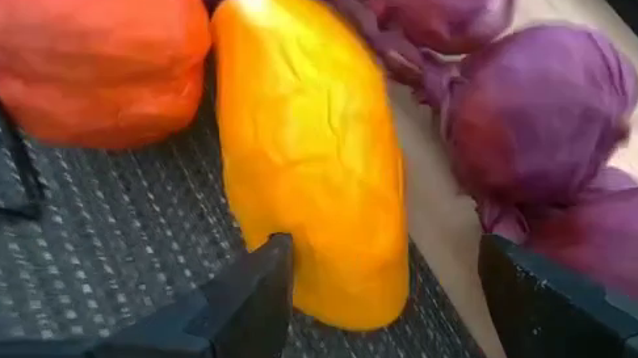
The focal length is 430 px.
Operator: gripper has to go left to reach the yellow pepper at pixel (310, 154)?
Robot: Yes.
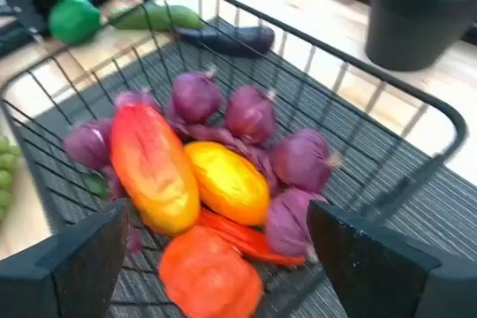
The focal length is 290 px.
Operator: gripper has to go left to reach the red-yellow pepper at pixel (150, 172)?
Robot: Yes.
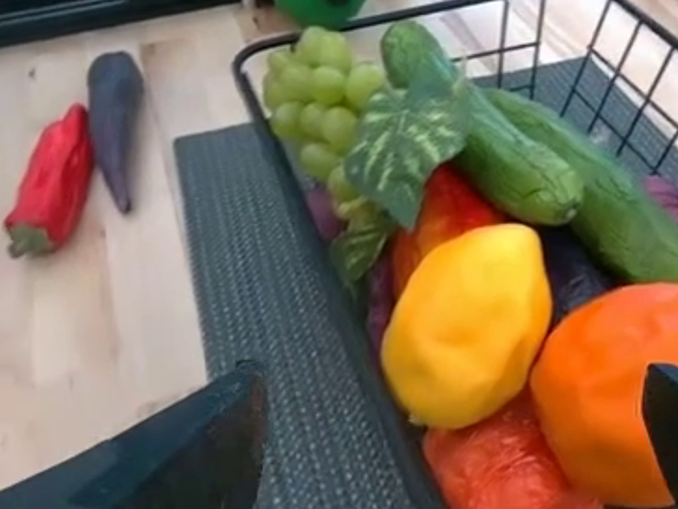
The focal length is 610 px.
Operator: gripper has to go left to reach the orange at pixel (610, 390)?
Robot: No.
